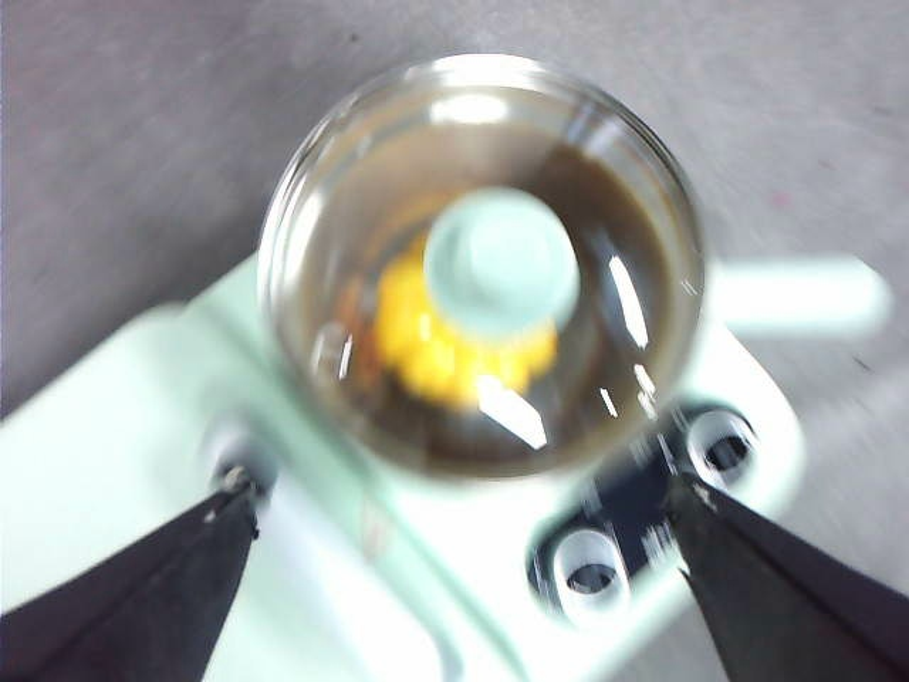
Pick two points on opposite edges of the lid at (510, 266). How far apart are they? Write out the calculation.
Physical size ~ 15.3 cm
Opposite edges: (262, 266), (702, 266)
Size in the image = 702 - 262 = 440 px
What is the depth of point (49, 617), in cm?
7.8
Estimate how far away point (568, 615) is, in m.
0.29
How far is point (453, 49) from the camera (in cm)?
39.2
